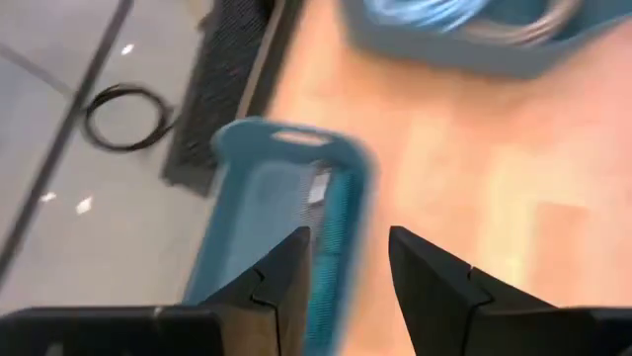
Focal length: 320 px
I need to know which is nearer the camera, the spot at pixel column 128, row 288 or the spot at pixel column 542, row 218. the spot at pixel column 542, row 218
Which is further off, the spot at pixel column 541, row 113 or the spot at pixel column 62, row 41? the spot at pixel column 62, row 41
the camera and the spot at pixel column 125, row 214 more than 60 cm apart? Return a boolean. true
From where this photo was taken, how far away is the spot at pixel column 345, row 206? 30.9 cm
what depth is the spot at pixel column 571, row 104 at 34.1 cm
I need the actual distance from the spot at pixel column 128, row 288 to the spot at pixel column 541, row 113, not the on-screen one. 133.3 cm
